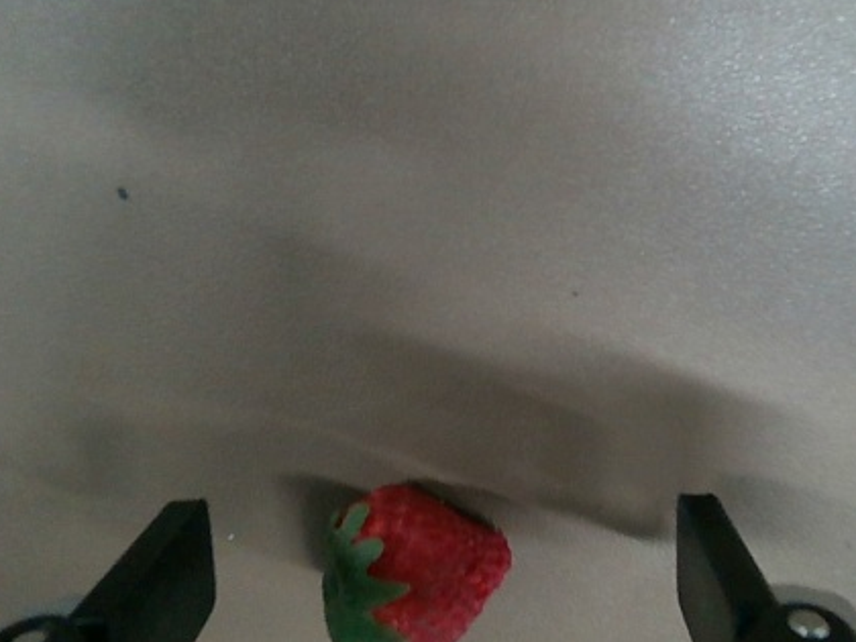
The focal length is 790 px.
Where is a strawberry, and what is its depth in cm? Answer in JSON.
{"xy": [414, 573], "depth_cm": 13.6}
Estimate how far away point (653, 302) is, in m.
0.148
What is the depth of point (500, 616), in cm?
16.4
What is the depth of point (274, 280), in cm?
15.0
